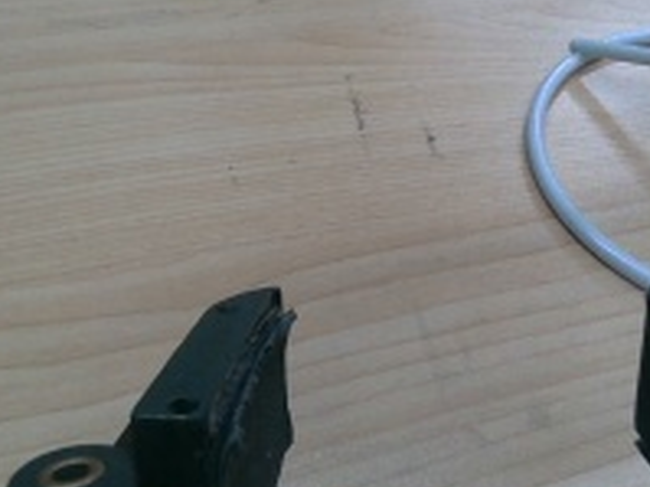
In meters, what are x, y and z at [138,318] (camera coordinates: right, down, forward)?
(-0.048, 0.020, 0.189)

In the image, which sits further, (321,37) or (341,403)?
(321,37)

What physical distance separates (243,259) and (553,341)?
0.09 meters

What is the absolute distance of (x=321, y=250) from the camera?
0.660 feet

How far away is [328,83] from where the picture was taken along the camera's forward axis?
0.25 meters

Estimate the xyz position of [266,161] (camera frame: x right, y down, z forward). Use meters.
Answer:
(-0.018, -0.025, 0.226)

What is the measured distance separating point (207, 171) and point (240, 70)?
0.168 feet

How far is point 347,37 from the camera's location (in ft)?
0.88

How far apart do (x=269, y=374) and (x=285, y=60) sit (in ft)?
0.62

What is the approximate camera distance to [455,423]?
0.16 m

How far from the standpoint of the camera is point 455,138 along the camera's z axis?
230mm

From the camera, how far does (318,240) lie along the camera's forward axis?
20.4cm

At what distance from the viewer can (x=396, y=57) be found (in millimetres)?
260

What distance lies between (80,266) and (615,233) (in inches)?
5.98

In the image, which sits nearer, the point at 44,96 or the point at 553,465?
the point at 553,465

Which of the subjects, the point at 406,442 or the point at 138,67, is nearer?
the point at 406,442

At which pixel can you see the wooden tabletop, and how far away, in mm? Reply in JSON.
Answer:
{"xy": [187, 102], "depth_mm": 246}

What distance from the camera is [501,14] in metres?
0.28
